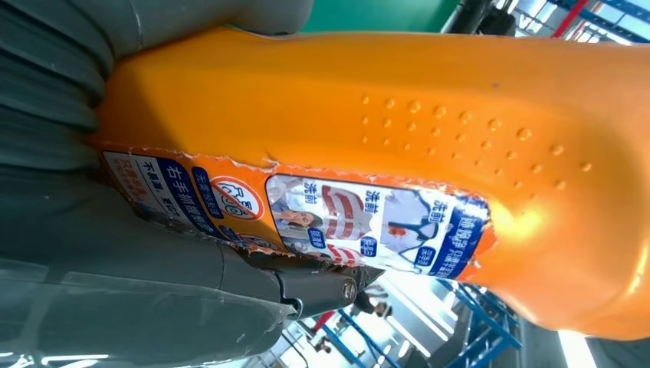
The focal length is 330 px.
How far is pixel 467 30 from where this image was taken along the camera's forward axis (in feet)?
2.490

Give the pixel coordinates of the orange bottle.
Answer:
(429, 130)
